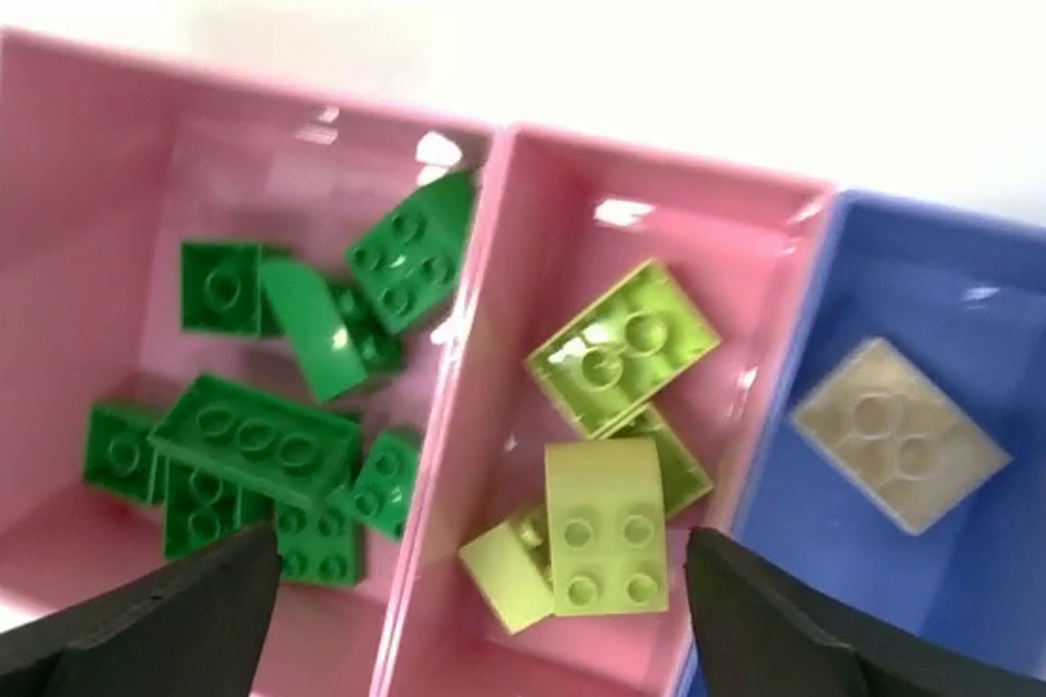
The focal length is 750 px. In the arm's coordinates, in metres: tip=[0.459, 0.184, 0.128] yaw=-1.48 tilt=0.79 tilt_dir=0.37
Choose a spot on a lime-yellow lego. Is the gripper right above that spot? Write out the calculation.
Lime-yellow lego: pixel (601, 483)
Where the gripper would land: (547, 493)
Offset right in the picture ≈ 0.014 m
Offset up in the picture ≈ 0.004 m
Picture right, in the arm's axes = (cos(yaw), sin(yaw)) = (cos(-1.48), sin(-1.48)) = (0.091, -0.996)
Picture up, in the arm's axes = (-sin(yaw), cos(yaw)) = (0.996, 0.091)
Move = offset right × picture right + offset up × picture up = 0.014 × (0.091, -0.996) + 0.004 × (0.996, 0.091) = (0.005, -0.014) m
Goal = tip + move = (0.459, 0.184) + (0.005, -0.014) = (0.464, 0.170) m
Length of the move = √(0.005² + (-0.014)²) = 0.015 m
Lined up (within 0.02 m)? 0.015 < 0.02, so yes
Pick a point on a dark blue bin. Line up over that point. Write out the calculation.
Dark blue bin: pixel (986, 302)
Where the gripper would land: (547, 493)
Offset right in the picture ≈ 0.117 m
Offset up in the picture ≈ 0.054 m
Picture right, in the arm's axes = (cos(yaw), sin(yaw)) = (cos(-1.48), sin(-1.48)) = (0.091, -0.996)
Picture up, in the arm's axes = (-sin(yaw), cos(yaw)) = (0.996, 0.091)
Move = offset right × picture right + offset up × picture up = 0.117 × (0.091, -0.996) + 0.054 × (0.996, 0.091) = (0.064, -0.112) m
Goal = tip + move = (0.459, 0.184) + (0.064, -0.112) = (0.523, 0.072) m
Length of the move = √(0.064² + (-0.112)²) = 0.129 m
Already lined up (within 0.02 m)? 0.129 ≥ 0.02, so no
